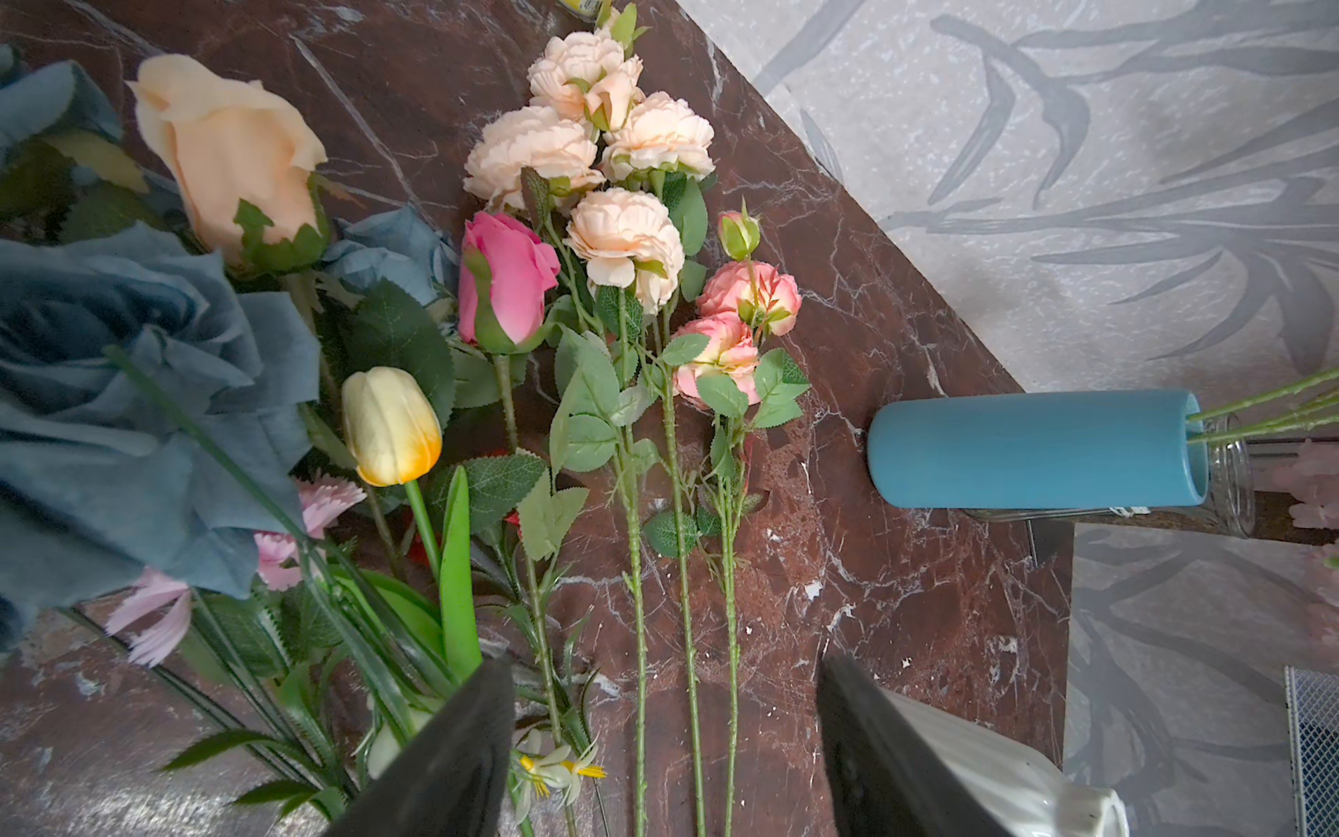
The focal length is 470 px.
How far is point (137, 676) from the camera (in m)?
0.191
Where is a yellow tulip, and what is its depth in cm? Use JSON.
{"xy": [392, 431], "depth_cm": 17.8}
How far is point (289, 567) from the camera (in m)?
0.156
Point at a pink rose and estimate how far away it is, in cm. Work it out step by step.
Position in the image: (764, 291)
Endpoints: (707, 282), (799, 307)
Span in the image = sqrt((799 - 707)**2 + (307 - 282)**2) = 95 px
Physical span ~ 6.9 cm
Distance from the camera = focal length * physical span / span in the image = 470 * 6.9 / 95 = 34.1 cm
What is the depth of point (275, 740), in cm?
17.1
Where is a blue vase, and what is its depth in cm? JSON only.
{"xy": [1039, 448], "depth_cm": 34.6}
